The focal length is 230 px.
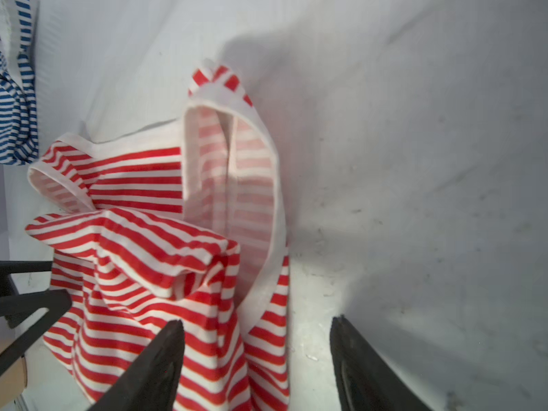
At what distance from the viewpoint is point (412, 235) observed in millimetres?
90

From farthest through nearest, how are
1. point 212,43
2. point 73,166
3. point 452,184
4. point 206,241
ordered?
point 73,166
point 212,43
point 206,241
point 452,184

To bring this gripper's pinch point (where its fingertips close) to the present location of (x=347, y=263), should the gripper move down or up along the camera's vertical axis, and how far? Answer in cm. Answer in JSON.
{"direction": "up", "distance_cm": 2.6}

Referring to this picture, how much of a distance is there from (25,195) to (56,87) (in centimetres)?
23.4

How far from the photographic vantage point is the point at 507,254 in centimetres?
7.9

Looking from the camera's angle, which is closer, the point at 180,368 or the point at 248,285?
the point at 180,368

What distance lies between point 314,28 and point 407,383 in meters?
0.140

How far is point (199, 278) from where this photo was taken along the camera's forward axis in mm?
101

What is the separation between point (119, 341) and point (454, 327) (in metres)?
0.184

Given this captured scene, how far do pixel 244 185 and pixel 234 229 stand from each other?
0.075 feet

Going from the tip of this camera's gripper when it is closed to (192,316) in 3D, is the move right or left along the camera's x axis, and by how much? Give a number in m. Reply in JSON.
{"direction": "left", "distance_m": 0.030}

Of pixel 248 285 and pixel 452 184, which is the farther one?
pixel 248 285

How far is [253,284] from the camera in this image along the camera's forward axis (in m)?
0.110

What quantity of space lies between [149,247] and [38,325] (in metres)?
0.158

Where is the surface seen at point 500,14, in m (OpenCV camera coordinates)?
(0.068, -0.054, 0.075)

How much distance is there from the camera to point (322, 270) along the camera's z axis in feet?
0.356

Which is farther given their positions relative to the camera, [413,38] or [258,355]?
[258,355]

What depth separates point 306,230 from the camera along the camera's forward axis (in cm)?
11.1

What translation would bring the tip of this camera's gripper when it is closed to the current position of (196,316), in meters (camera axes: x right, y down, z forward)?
(-0.028, -0.002, 0.007)

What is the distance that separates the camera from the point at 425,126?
86 millimetres

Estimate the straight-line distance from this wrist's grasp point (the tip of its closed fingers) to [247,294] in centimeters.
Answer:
1.9

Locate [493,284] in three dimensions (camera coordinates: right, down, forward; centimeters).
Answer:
(6.9, 2.3, 8.1)

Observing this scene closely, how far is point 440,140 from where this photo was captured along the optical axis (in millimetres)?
84

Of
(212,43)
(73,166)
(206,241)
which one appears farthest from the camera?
(73,166)

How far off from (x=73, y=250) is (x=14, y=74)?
316mm

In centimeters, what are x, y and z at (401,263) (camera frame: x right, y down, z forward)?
(4.8, 2.0, 9.3)

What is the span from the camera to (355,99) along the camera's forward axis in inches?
3.78
